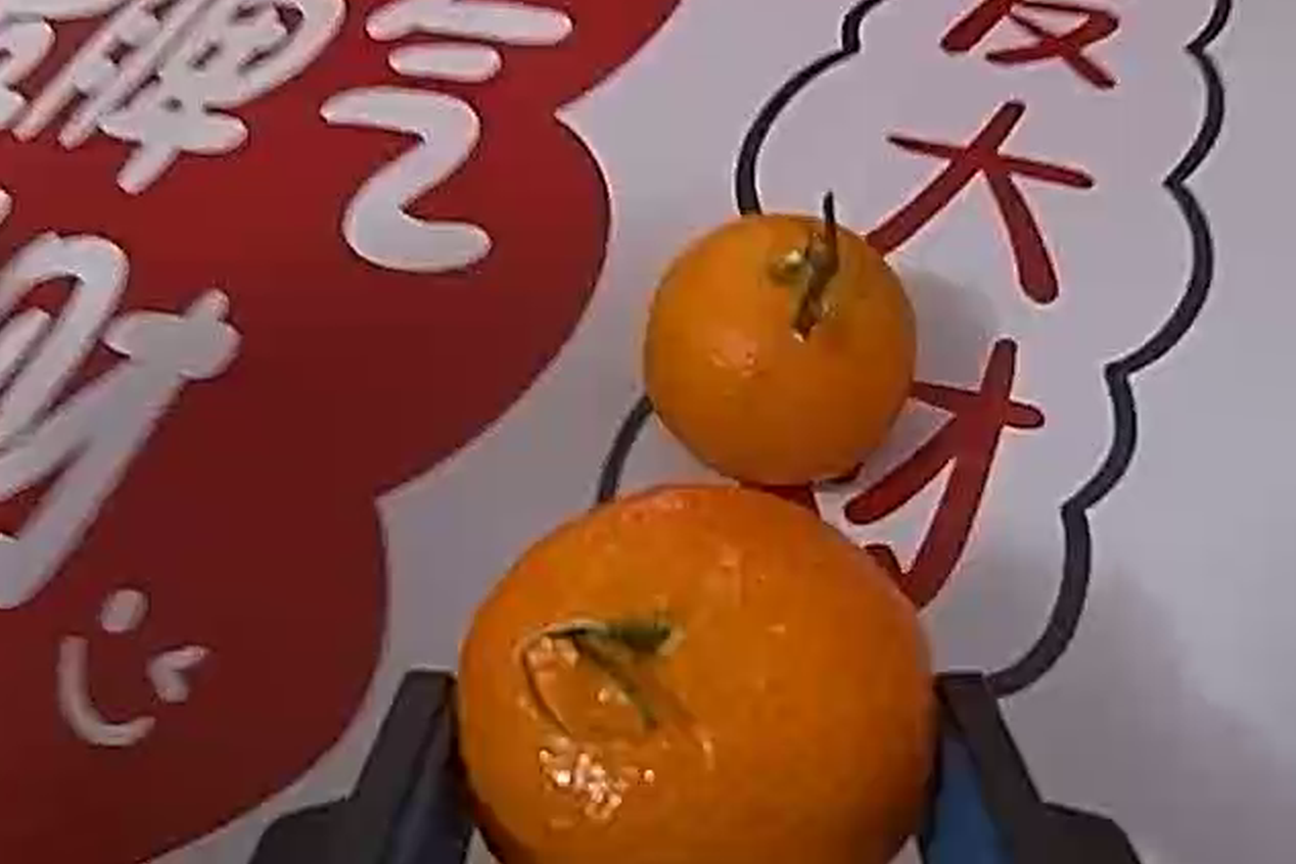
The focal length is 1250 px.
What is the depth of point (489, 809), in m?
0.106
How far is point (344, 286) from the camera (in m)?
0.225
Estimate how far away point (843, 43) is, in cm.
24.8
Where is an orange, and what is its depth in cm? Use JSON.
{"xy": [691, 683], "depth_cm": 10.2}
